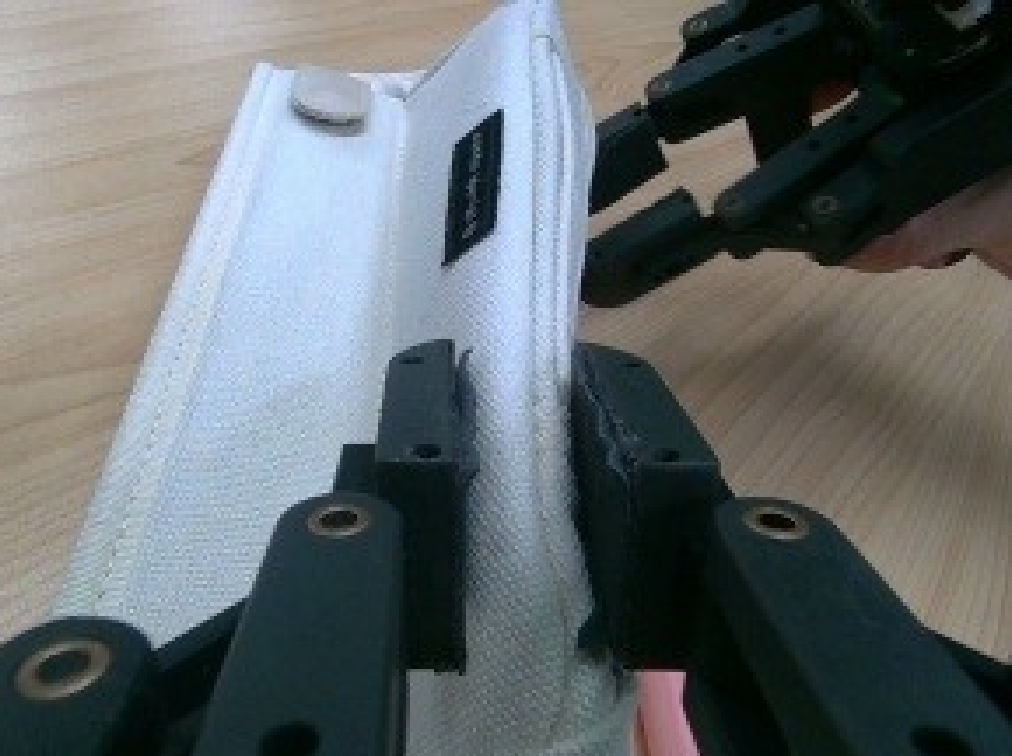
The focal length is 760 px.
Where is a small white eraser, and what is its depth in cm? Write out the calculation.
Pixel: (327, 96)
Edge pixels: (292, 86), (370, 106)
Span in pixels = √((370 - 292)² + (106 - 86)²) = 81 px
Real span ≈ 2.6 cm
Distance = focal length · real span / span in pixels = 760 · 2.6 / 81 = 24.4 cm
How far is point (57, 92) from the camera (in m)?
0.239
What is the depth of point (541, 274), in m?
0.133
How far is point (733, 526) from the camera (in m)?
0.076
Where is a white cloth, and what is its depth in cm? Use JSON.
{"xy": [320, 285], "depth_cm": 20.9}
